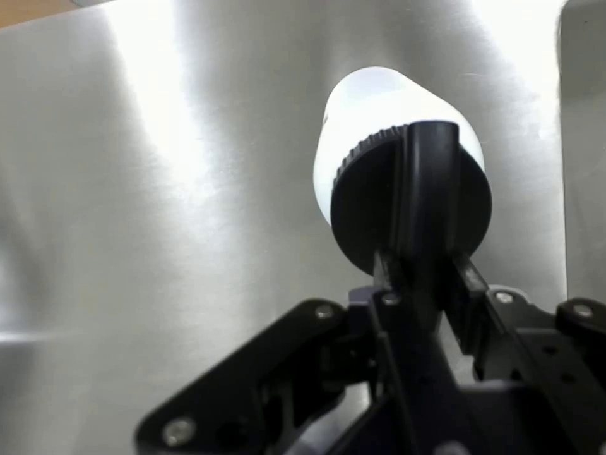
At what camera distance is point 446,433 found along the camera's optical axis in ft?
0.234

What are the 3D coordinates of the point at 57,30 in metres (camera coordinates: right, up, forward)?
(-0.213, 0.172, 0.420)

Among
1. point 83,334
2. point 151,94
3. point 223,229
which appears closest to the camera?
point 151,94

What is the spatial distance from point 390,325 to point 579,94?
0.679 meters

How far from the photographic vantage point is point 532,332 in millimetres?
103

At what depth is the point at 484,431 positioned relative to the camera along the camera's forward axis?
0.081 m

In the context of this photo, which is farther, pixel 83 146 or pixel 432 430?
pixel 83 146

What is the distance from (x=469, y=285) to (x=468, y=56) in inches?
12.83

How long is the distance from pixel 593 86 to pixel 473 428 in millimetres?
715

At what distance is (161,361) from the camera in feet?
1.832

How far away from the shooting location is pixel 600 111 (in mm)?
643

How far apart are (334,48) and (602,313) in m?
0.346

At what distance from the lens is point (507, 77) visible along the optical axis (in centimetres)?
40.2

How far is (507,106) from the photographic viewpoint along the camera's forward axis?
1.348 feet

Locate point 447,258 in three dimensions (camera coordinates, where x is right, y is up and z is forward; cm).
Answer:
(5.0, -1.1, 15.7)

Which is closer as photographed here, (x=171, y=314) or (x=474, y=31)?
(x=474, y=31)

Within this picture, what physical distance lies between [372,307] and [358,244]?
0.228 ft

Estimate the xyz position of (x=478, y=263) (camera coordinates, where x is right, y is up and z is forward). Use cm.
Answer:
(18.3, -3.7, 47.4)

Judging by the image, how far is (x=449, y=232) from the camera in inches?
6.17

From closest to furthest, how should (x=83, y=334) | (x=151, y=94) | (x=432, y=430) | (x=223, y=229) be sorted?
(x=432, y=430)
(x=151, y=94)
(x=223, y=229)
(x=83, y=334)

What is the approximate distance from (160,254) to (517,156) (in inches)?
14.72

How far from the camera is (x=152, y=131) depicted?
44.9 cm
